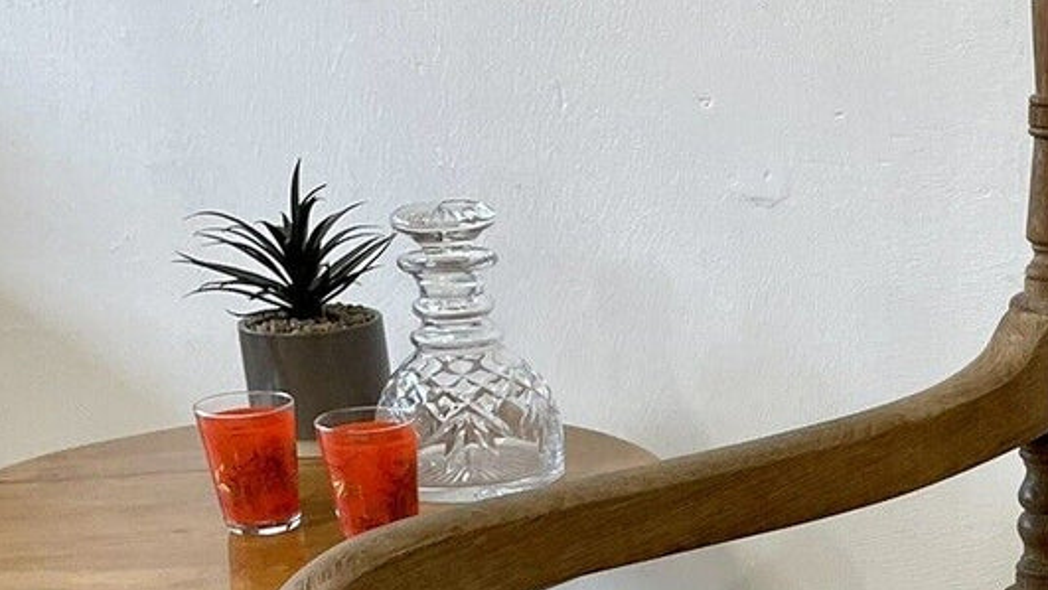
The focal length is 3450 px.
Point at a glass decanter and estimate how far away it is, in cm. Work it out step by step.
Position in the image: (468, 368)
Edge pixels: (431, 206), (494, 494)
Span in the image = √((494 − 431)² + (494 − 206)²) = 295 px
Actual span ≈ 20.3 cm
Distance = focal length × actual span / span in the image = 3450 × 20.3 / 295 = 237.4 cm
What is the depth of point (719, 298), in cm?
261.2
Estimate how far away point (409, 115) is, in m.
2.660
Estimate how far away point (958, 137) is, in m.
2.487
